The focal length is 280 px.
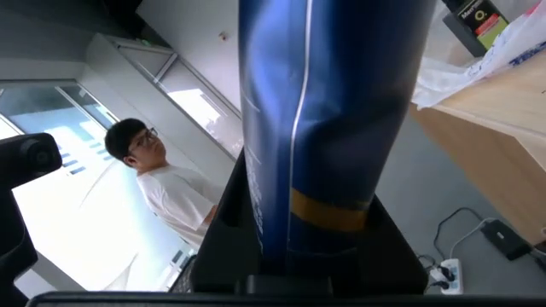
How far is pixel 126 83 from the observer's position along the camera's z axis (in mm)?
2829

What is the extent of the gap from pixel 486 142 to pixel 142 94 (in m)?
2.833

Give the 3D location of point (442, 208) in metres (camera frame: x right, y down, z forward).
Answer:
(1.012, 0.328, 1.657)

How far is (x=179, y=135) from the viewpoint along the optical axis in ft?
9.274

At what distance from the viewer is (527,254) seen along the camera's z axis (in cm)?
111.1

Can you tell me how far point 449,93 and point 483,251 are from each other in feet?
3.765

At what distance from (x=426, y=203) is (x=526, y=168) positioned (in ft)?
2.476

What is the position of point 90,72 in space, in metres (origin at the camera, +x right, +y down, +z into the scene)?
(-1.871, -0.837, 2.849)

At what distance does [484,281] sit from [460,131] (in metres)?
0.647

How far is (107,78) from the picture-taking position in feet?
9.340

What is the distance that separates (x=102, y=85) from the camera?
2864 mm

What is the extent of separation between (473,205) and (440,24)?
1265mm

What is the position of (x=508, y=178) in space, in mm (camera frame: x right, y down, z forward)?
(950, 102, 1122)

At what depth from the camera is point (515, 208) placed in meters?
1.133

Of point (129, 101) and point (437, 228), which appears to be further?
point (129, 101)

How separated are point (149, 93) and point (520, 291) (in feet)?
9.939

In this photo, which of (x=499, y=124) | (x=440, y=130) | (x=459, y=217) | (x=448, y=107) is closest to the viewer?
(x=499, y=124)

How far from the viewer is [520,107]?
1.118 ft

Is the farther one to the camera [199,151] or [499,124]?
[199,151]

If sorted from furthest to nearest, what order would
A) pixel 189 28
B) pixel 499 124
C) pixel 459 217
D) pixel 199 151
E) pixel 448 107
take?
1. pixel 189 28
2. pixel 199 151
3. pixel 459 217
4. pixel 448 107
5. pixel 499 124

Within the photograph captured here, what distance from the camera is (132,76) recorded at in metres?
2.823

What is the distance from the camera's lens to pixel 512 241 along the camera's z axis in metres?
1.186

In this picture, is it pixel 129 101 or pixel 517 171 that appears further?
pixel 129 101
